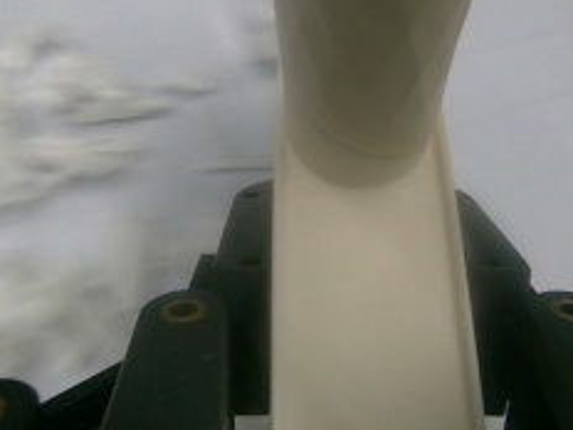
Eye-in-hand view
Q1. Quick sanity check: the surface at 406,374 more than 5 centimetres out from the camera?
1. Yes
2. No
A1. 1.

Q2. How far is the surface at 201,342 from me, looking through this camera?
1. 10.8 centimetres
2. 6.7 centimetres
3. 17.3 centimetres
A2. 2.

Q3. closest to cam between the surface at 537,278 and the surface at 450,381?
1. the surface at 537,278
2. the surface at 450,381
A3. 2.

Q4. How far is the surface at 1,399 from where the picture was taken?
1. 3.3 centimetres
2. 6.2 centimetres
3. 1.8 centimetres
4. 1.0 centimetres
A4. 2.

